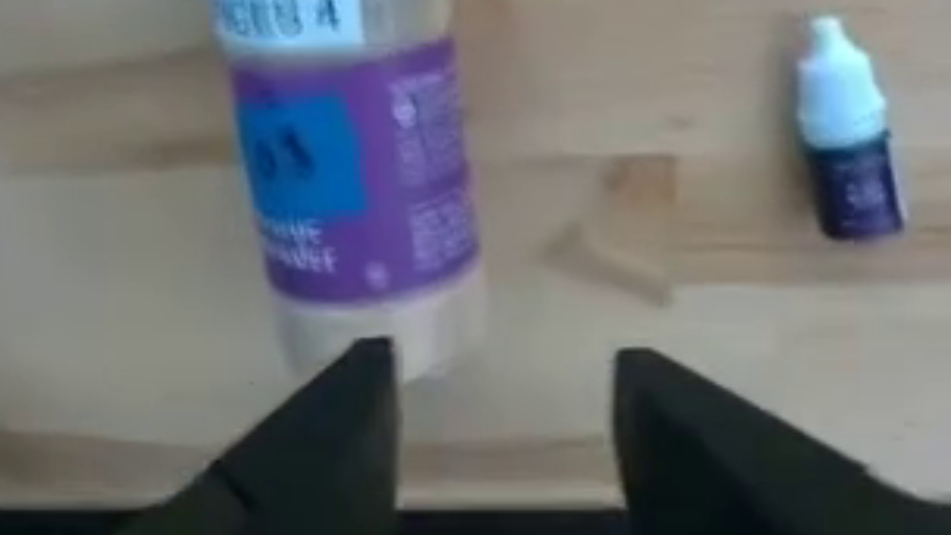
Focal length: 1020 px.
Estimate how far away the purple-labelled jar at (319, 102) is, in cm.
19.7
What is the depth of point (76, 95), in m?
0.238
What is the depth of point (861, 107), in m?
0.211
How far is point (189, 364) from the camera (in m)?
0.261
